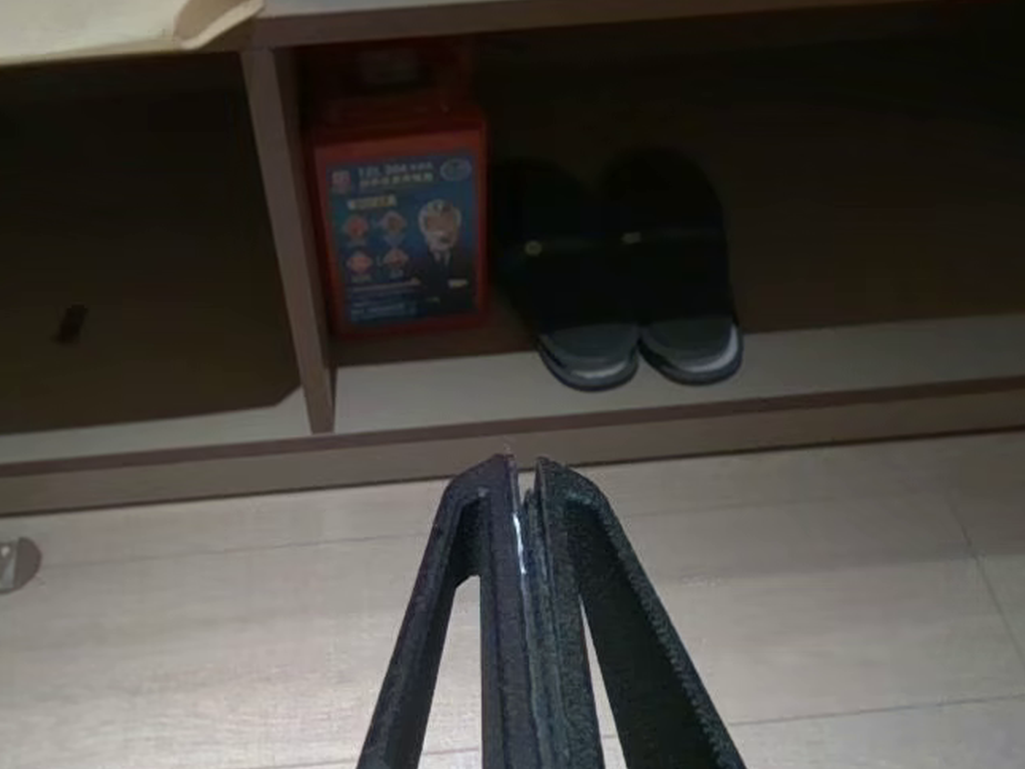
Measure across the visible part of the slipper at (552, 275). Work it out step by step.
Physical span ≈ 10.8 cm
Edge pixels: (497, 290), (617, 259)
Apparent span = sqrt((617 - 497)^2 + (290 - 259)^2) = 124 px
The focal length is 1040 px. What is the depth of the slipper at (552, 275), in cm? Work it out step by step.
Depth = focal length * physical span / apparent span = 1040 * 10.8 / 124 = 90.6 cm
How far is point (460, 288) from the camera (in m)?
0.864
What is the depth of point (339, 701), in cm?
79.4
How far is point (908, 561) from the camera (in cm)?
85.2
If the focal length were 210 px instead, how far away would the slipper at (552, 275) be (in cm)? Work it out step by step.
Depth = focal length * physical span / apparent span = 210 * 10.8 / 124 = 18.3 cm
